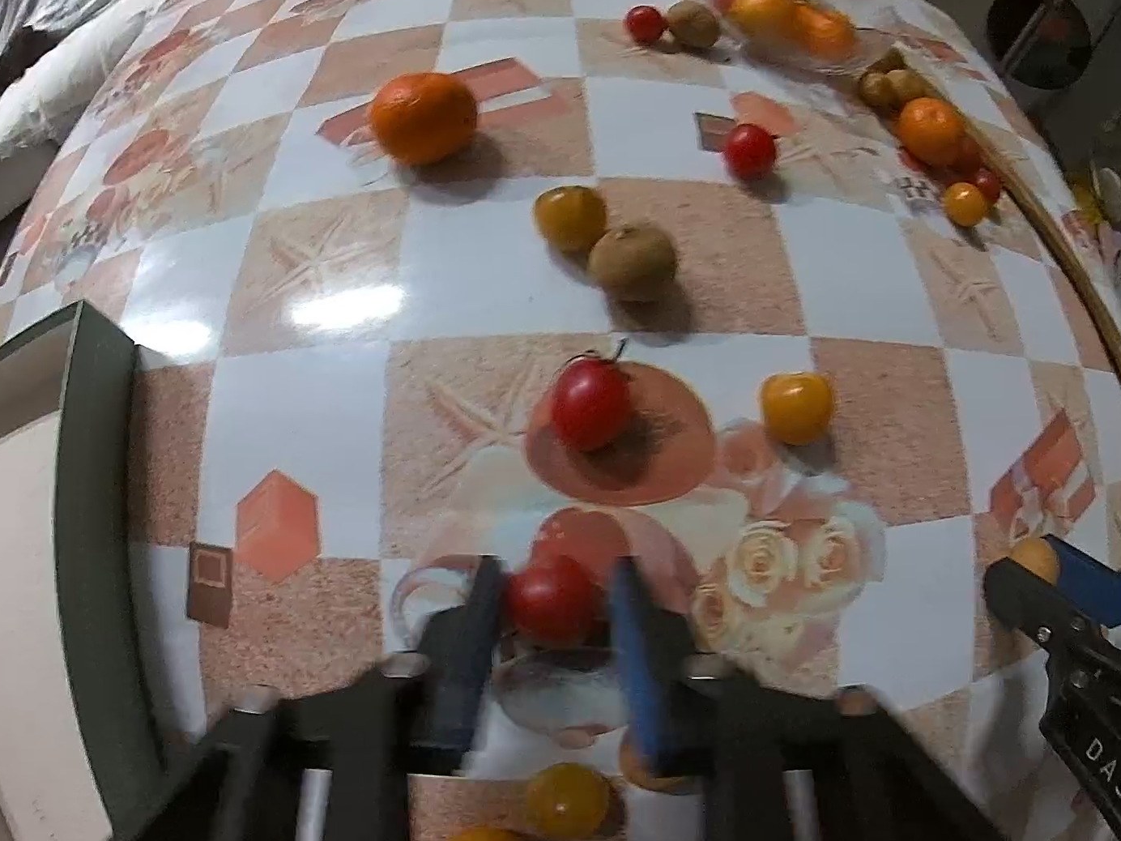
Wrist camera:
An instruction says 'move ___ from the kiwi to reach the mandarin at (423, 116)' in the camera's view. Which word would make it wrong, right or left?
Right.
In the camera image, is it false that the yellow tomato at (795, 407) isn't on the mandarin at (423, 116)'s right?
Yes.
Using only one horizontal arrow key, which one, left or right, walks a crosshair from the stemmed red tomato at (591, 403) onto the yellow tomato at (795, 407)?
Right.
